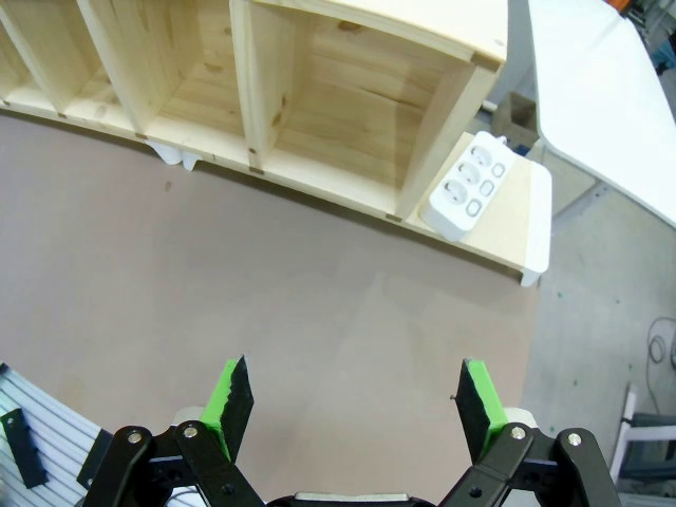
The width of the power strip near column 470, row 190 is 7.1 cm.
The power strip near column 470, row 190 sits 48.8 cm from the camera.
